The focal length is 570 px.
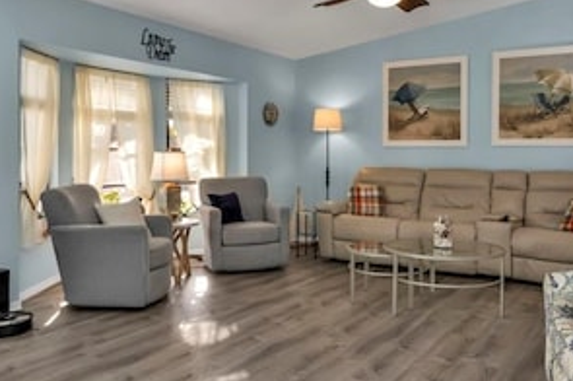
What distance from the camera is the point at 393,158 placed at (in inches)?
263

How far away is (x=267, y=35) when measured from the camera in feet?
20.3

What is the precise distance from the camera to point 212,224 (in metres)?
5.53

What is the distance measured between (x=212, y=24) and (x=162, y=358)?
3.50 meters

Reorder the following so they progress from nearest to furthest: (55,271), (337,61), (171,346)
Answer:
(171,346)
(55,271)
(337,61)

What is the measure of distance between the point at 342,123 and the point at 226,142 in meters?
1.43

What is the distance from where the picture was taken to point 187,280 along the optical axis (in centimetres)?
524

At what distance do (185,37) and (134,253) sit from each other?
2.52m

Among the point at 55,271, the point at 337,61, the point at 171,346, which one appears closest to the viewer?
the point at 171,346

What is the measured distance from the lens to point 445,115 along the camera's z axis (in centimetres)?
627

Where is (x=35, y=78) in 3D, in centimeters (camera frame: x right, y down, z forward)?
(-204, -91, 477)

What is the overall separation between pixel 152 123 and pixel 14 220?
6.77 feet

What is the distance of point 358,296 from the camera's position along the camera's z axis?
4.63m

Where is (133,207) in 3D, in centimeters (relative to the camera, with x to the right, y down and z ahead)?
(-126, 14, 477)

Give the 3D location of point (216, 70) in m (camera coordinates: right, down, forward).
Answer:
(-0.73, -1.27, 6.13)

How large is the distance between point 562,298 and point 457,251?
1.91 metres

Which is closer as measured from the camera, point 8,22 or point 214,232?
point 8,22

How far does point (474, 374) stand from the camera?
9.77 ft

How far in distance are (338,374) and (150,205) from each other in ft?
11.5

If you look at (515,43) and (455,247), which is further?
(515,43)

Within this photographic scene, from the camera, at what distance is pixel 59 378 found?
2977 millimetres

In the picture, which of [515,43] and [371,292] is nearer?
[371,292]

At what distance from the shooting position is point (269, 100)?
7003mm
